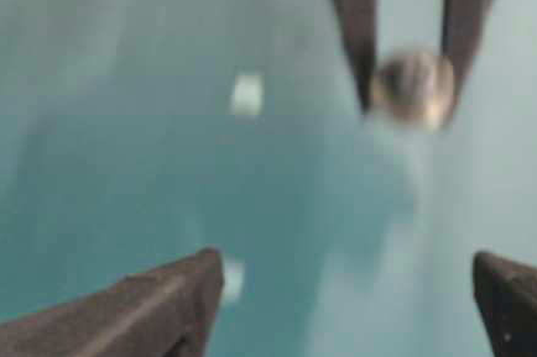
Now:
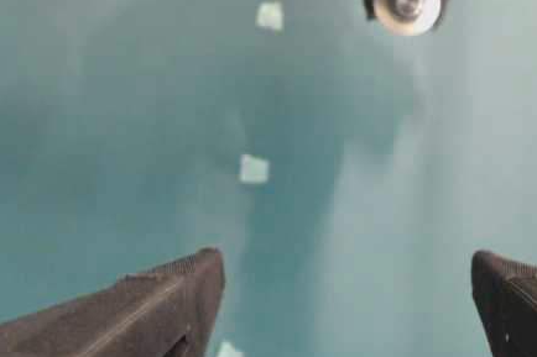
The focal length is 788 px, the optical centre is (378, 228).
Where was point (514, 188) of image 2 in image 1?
hidden
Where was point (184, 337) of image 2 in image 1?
on the gripper
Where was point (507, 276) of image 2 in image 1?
on the gripper
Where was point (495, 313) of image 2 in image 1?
on the gripper
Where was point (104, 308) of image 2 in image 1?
on the gripper
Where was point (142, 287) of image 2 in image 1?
on the gripper
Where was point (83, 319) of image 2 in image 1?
on the gripper
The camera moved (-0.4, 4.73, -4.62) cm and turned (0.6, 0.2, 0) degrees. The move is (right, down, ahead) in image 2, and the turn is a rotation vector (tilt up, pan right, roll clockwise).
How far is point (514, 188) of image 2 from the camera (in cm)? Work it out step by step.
Match in image 1: hidden, so can't triangulate
Estimated depth ≈ 38.4 cm
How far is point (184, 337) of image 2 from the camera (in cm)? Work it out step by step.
Match in image 1: it moves with the camera, so can't triangulate
Estimated depth ≈ 13.2 cm
